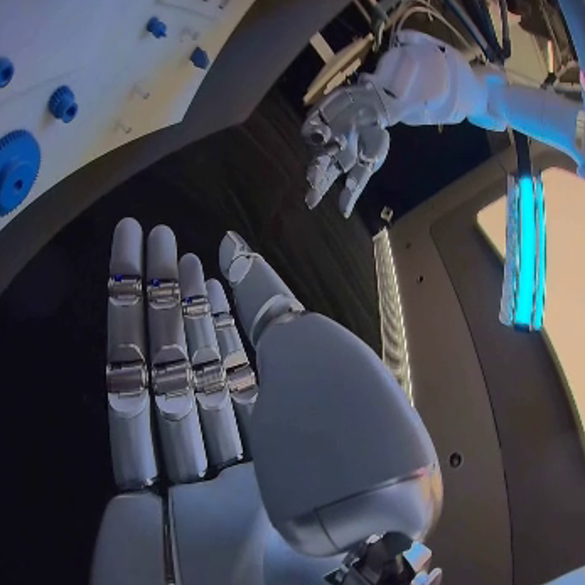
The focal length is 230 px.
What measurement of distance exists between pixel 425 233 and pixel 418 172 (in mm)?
706

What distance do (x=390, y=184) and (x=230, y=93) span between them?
2579 millimetres

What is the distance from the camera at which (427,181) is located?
2.402 m

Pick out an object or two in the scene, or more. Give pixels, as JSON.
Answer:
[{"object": "gear", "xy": [7, 174]}, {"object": "board", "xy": [88, 22]}]

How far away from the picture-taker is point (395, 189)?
254.6 cm

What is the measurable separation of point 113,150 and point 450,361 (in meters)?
1.702

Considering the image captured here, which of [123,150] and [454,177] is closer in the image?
[123,150]

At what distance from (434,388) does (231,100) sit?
154.5 centimetres

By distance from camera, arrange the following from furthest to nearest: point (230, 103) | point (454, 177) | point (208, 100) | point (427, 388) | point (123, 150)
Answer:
point (454, 177) → point (427, 388) → point (230, 103) → point (208, 100) → point (123, 150)

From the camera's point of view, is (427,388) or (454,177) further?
(454,177)

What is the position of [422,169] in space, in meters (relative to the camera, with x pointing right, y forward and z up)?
(1.547, 2.364, 1.211)

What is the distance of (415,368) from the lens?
4.646ft

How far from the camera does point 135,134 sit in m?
0.243

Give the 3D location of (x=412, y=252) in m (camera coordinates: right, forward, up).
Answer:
(1.224, 2.154, 0.353)

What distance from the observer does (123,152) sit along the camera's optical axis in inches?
9.86

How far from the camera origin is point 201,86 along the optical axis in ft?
1.006

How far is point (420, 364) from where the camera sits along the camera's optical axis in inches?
55.09

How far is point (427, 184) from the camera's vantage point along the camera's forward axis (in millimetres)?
2418
